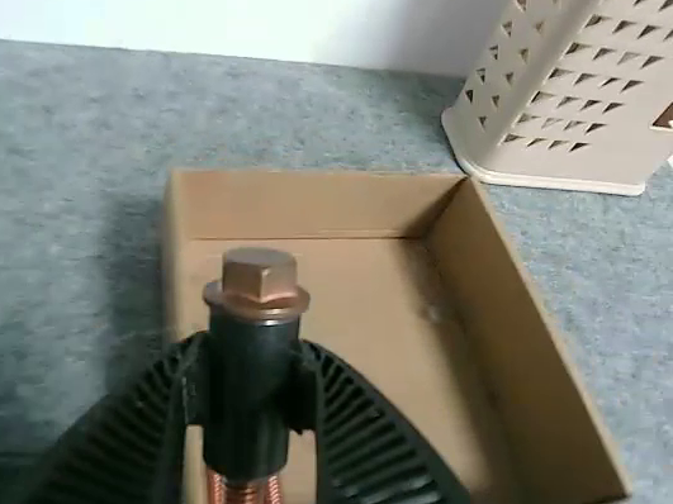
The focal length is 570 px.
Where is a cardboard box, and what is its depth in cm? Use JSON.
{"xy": [415, 279], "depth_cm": 30.5}
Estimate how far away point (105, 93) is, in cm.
34.3
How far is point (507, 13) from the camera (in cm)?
35.7
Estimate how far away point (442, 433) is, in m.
0.252
